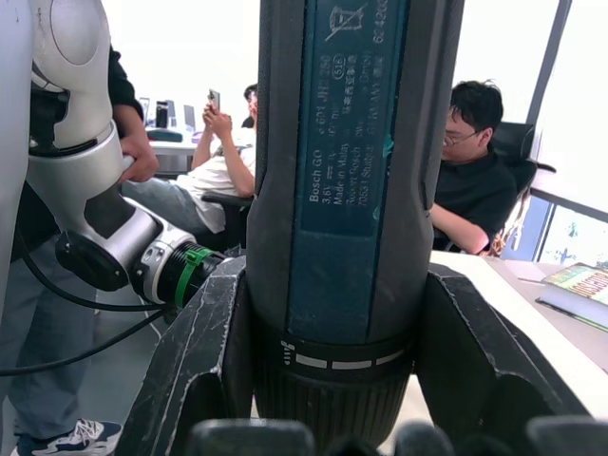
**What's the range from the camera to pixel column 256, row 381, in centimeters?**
8.4 centimeters

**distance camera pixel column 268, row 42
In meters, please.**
0.062 meters

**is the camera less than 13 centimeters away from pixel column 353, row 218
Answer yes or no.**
Yes

